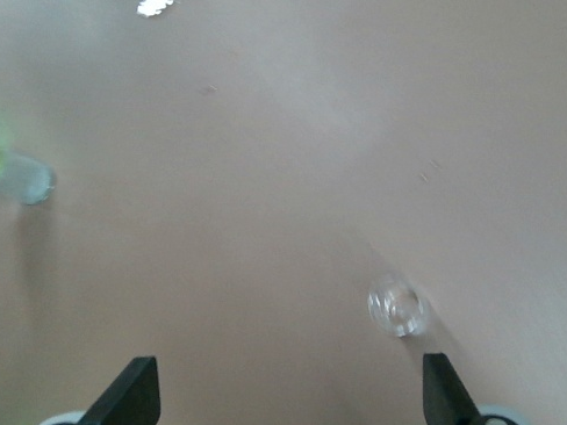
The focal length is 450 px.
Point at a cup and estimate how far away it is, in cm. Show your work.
Location: (399, 307)
Edges: (374, 287), (425, 332)
Apparent span = sqrt((425 - 374)**2 + (332 - 287)**2) = 68 px
Real span ~ 6.9 cm
Depth = focal length * real span / apparent span = 450 * 6.9 / 68 = 45.7 cm
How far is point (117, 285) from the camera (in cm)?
62.9
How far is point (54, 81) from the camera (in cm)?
86.1
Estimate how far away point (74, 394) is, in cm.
59.7
